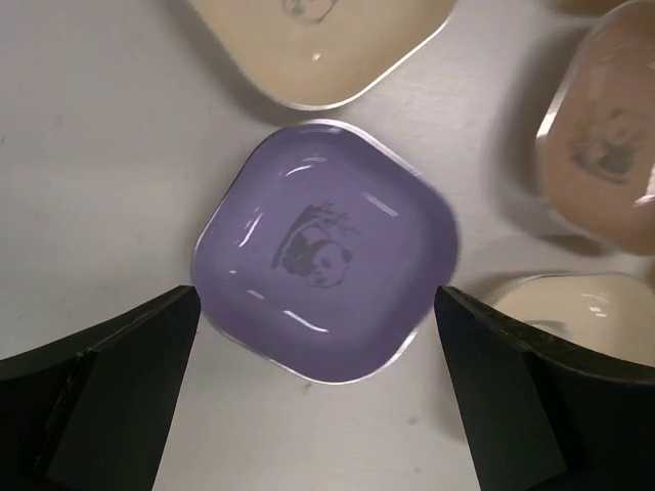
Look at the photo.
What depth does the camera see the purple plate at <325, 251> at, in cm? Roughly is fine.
about 27 cm
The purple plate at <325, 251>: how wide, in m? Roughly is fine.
about 0.15 m
